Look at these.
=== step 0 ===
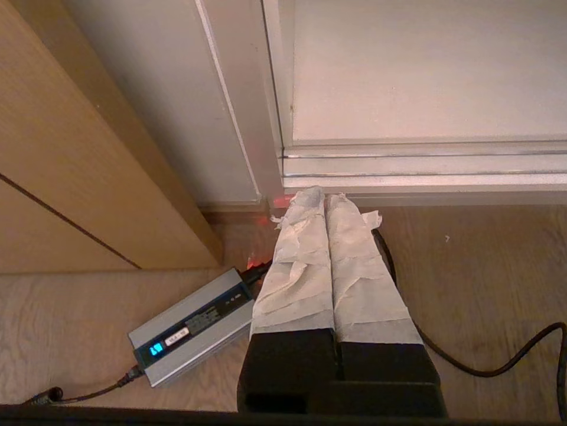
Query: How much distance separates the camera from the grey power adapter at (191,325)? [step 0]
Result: About 635 mm.
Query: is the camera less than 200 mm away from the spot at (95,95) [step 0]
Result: No
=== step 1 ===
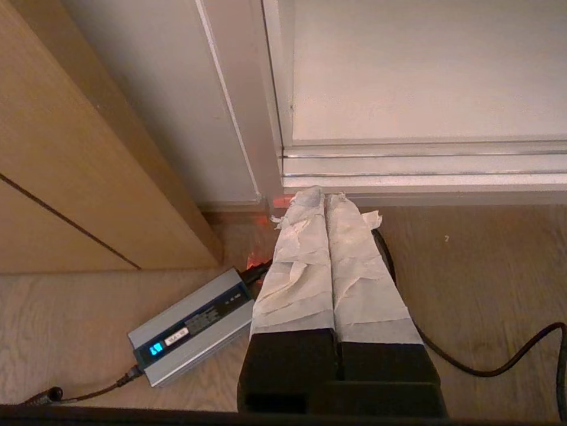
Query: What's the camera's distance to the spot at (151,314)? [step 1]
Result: It's roughly 692 mm from the lens.
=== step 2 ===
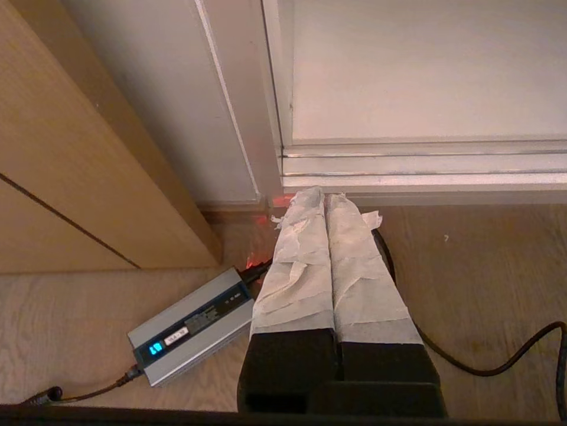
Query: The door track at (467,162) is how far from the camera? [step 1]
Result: About 734 mm from the camera.
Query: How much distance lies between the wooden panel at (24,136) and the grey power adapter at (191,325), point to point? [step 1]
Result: About 386 mm, straight-line.
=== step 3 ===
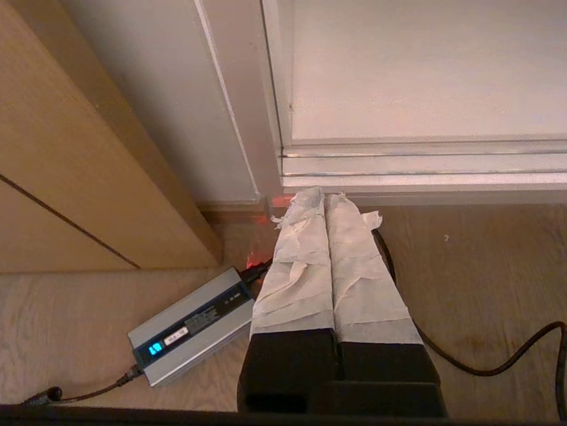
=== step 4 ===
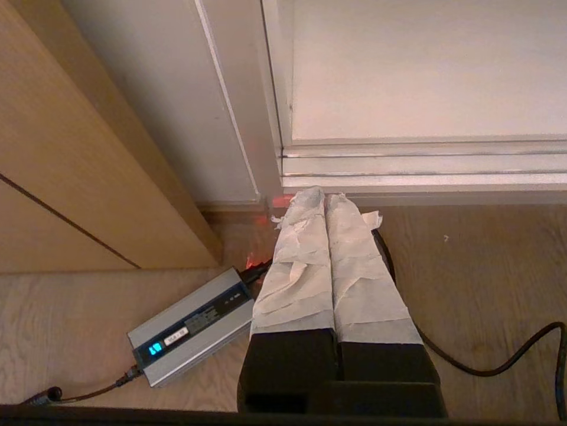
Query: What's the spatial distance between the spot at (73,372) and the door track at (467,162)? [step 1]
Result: Roughly 809 mm in a straight line.
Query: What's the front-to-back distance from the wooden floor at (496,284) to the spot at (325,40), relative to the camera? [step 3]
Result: Just about 184 mm.
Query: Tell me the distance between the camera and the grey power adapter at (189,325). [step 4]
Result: That's 634 mm.
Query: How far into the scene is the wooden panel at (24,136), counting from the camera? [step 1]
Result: 364 mm from the camera.
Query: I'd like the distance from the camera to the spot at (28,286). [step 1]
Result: The depth is 737 mm.
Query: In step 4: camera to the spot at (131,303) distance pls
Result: Maybe 704 mm.
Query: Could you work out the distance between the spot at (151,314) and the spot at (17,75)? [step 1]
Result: Looks like 492 mm.
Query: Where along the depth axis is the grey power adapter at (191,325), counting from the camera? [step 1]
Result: The camera is 635 mm from the grey power adapter at (191,325).
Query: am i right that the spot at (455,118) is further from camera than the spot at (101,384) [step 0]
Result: Yes
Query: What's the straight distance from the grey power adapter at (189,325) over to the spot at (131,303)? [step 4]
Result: roughly 144 mm
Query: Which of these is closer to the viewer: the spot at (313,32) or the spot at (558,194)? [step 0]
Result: The spot at (558,194) is the nearer one.
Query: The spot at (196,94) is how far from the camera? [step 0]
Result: 476 mm or so.
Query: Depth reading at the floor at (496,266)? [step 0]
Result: 695 mm from the camera.
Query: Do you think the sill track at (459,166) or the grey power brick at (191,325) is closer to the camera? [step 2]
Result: The grey power brick is in front.
